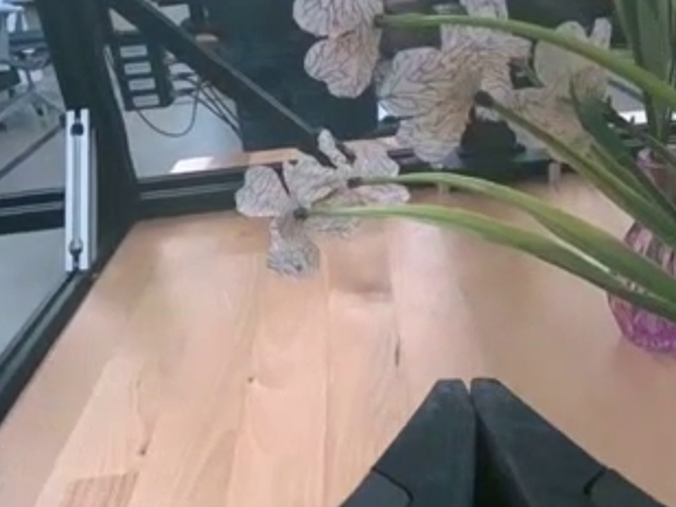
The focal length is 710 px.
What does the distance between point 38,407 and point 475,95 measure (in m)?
0.361

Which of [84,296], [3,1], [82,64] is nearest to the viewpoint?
[84,296]

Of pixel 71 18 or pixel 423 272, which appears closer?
pixel 423 272

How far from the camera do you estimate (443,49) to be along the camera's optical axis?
0.155m

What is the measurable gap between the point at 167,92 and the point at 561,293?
16.03 inches

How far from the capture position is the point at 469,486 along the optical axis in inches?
2.74

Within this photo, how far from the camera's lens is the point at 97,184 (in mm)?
652

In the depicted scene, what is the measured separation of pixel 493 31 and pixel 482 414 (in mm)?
96

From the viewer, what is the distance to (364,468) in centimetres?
34.1

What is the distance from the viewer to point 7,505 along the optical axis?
353 mm

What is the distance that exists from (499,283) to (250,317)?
0.573ft

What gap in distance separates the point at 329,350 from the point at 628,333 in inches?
7.15

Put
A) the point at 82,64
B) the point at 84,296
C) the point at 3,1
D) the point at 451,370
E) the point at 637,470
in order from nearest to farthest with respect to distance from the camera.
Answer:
the point at 637,470 < the point at 451,370 < the point at 84,296 < the point at 82,64 < the point at 3,1

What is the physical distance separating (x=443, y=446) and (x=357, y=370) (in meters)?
0.343

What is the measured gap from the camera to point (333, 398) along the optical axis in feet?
1.297

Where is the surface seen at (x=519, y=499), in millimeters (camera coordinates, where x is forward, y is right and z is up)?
(71, 19, -25)

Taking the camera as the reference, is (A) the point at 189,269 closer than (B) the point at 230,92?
Yes

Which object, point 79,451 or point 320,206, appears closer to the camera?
point 320,206

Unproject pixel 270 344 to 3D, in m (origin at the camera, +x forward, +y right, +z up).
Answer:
(0.460, -0.042, -0.059)

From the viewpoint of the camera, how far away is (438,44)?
156 mm

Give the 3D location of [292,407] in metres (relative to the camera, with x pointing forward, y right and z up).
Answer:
(0.394, -0.025, -0.086)

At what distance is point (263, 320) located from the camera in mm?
488

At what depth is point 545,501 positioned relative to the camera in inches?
2.58
